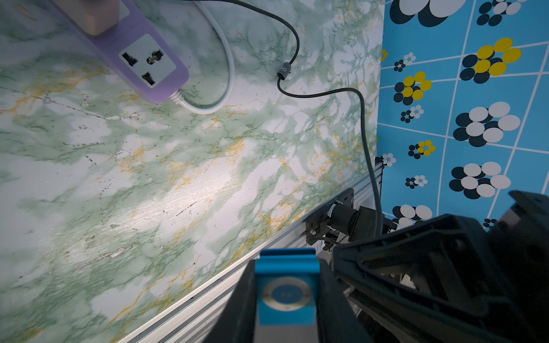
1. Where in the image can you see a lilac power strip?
(143, 59)
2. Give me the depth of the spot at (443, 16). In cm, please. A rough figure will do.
Approximately 50 cm
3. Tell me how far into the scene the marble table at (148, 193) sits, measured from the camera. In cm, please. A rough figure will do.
Approximately 23 cm
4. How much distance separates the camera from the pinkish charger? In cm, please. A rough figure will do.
Approximately 14 cm
